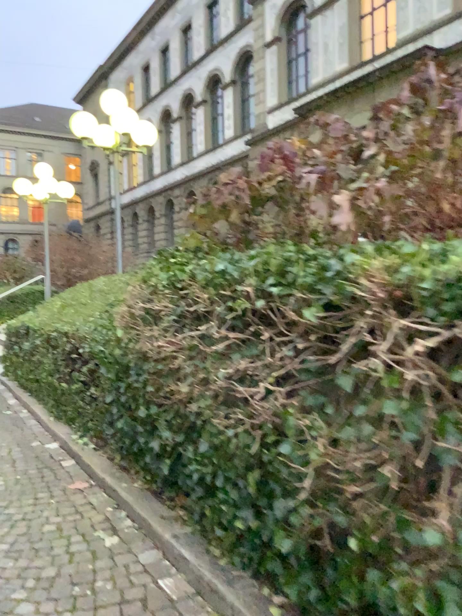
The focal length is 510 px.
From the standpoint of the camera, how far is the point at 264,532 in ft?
7.17

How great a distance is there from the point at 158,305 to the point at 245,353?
3.06ft

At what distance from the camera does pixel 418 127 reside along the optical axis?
257cm

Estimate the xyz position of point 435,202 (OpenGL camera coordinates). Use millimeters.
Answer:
(1017, 491, -2521)

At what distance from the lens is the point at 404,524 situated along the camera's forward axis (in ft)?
5.15

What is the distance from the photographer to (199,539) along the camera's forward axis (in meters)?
2.60

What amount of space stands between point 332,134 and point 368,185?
78 centimetres

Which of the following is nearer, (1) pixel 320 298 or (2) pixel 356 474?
(2) pixel 356 474

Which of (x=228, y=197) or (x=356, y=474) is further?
(x=228, y=197)

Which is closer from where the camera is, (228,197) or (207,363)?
(207,363)

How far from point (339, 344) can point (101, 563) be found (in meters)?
1.74

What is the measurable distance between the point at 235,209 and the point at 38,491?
239 cm

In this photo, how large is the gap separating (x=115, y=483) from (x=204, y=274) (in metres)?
1.71

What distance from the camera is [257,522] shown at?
88.4 inches

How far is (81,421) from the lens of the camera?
4527 mm

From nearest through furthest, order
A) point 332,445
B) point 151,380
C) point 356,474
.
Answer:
point 356,474, point 332,445, point 151,380

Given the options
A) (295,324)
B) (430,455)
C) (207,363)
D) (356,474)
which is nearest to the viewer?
(356,474)

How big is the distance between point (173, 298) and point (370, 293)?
1.59 meters

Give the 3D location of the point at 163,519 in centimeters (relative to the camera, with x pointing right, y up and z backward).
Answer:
(-38, -126, -294)

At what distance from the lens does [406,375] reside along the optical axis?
1.72 meters

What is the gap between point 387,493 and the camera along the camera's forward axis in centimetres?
165

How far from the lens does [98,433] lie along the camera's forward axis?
428 cm

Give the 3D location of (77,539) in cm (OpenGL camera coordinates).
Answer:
(-86, -133, -286)
